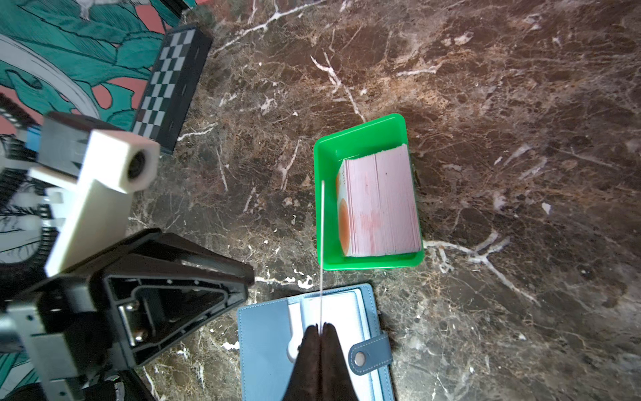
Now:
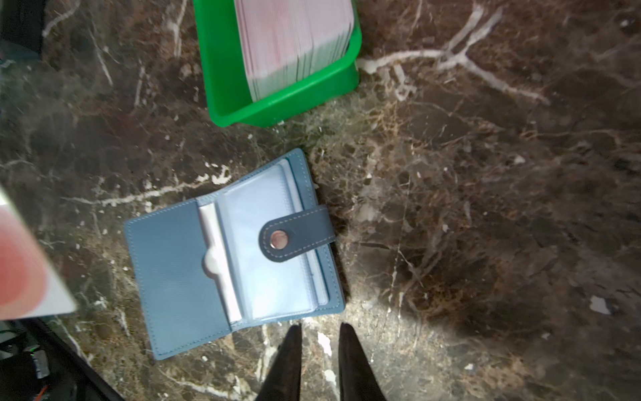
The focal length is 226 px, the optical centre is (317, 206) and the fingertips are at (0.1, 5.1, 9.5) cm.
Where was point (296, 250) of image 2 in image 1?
[369, 367]
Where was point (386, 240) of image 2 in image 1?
[428, 367]
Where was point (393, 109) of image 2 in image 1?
[437, 277]
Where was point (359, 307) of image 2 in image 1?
out of view
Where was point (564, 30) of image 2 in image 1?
[548, 263]
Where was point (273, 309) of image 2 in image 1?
out of view
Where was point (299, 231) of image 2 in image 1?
[371, 354]
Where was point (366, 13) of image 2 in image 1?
[422, 210]
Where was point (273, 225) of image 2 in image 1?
[356, 348]
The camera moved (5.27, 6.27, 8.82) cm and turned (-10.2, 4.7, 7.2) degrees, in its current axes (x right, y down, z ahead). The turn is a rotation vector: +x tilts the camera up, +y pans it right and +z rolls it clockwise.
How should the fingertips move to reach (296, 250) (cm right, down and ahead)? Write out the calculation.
Match in image 1: (369, 367)
Lens distortion: small
Without the rotation = (369, 367) rotated by (10.2, -4.7, -7.2) degrees = (361, 305)
Disparity in x = 361 − 296 = 65 px
Pixels from centre = 361 − 317 = 44 px
Depth = (focal length × move right − pixels from centre × move ahead) / disparity = (226 × 5.27 − 44 × 8.82) / 65 = (1191.02 − 388.08) / 65 = 802.94 / 65 = 12.4 cm
Right of the camera ≈ -1.1 cm
Down from the camera ≈ 2.2 cm
From the fingertips = (right, down, depth) − fingertips = (-1.1, 2.2, 12.4) − (0.1, 5.1, 9.5) = (-1.2, -2.9, 2.9) cm
Would closing now pinch that exact spot? no
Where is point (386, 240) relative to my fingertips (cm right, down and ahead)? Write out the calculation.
Match in image 1: (428, 367)
Lens distortion: small, but non-square pixels can throw off triangulation
Depth ≈ 13.8 cm
Right of the camera = (x − centre x) × depth / focal length = (386 − 317) × 13.8 / 226 = 4.2 cm
Down from the camera = (y − centre y) × depth / focal length = (240 − 206) × 13.8 / 226 = 2.1 cm
From the fingertips = (right, down, depth) − fingertips = (4.2, 2.1, 13.8) − (0.1, 5.1, 9.5) = (4.1, -3.0, 4.3) cm
Would closing now pinch that exact spot? no
